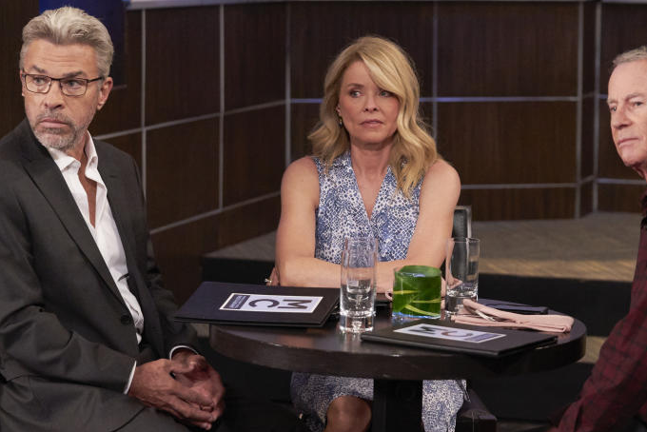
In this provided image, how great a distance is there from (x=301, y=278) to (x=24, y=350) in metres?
0.78

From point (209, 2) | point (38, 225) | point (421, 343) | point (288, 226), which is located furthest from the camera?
point (209, 2)

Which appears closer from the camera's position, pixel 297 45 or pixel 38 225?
pixel 38 225

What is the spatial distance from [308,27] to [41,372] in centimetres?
399

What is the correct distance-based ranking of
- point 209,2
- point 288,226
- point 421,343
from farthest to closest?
point 209,2
point 288,226
point 421,343

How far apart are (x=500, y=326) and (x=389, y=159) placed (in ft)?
3.35

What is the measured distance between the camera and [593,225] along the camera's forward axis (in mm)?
6934

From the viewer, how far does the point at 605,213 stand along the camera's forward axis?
7341 mm

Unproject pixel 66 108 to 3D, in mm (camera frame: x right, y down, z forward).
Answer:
(-617, -257, 3096)

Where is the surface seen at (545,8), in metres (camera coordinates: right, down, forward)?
(1.20, -1.13, 6.89)

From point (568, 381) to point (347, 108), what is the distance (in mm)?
1888

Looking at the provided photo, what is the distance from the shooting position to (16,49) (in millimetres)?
3774

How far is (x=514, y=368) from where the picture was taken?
256 cm

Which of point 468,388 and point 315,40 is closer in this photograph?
point 468,388

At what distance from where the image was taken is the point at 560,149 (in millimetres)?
7046

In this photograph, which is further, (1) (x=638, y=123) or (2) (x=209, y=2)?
(2) (x=209, y=2)

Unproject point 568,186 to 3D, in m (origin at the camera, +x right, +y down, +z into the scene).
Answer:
(1.37, -0.17, 7.09)

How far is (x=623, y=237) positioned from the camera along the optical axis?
6523 millimetres

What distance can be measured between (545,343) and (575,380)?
2.43 m

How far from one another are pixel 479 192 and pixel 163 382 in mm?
4240

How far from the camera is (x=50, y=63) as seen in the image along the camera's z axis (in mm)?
3089

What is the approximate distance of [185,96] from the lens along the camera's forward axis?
18.5ft

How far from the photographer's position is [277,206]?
6.60 metres
